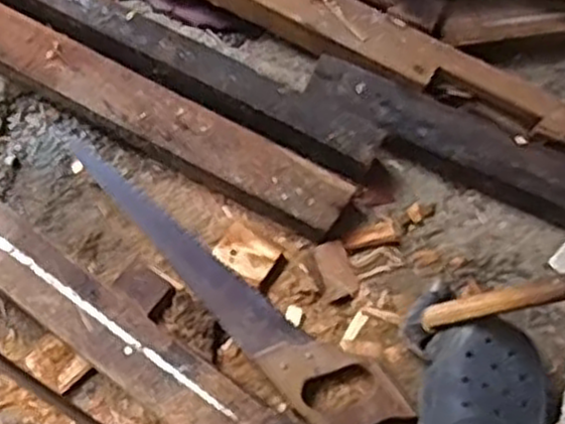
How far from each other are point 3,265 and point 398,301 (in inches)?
15.80

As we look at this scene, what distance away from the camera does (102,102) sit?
0.838m

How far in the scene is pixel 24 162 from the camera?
0.877m

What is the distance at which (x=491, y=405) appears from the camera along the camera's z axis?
0.738 metres

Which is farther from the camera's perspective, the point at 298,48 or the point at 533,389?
the point at 298,48

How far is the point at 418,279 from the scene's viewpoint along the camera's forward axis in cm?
84.5

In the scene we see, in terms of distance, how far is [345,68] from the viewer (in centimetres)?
87.7

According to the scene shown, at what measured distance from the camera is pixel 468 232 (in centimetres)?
88.1

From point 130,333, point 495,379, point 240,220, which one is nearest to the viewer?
point 130,333

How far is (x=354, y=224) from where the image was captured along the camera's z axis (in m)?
0.862

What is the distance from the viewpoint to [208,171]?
829 millimetres

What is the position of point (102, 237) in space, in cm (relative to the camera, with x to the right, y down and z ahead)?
(-19.7, 2.7, 84.9)

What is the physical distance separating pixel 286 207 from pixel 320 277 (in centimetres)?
8.0

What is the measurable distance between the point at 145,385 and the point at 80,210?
0.874 ft

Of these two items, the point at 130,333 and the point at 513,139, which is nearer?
the point at 130,333

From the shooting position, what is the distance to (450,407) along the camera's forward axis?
0.739 metres

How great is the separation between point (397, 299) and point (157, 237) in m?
0.257

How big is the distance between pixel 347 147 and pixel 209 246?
0.174 m

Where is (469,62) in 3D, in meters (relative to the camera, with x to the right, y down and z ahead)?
(0.197, -0.158, 0.893)

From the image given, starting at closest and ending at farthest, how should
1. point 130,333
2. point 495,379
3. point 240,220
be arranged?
1. point 130,333
2. point 495,379
3. point 240,220

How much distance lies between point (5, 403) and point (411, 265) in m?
0.449

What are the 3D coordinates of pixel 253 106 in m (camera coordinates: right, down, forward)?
(-0.031, -0.109, 0.833)

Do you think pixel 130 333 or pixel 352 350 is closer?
pixel 130 333
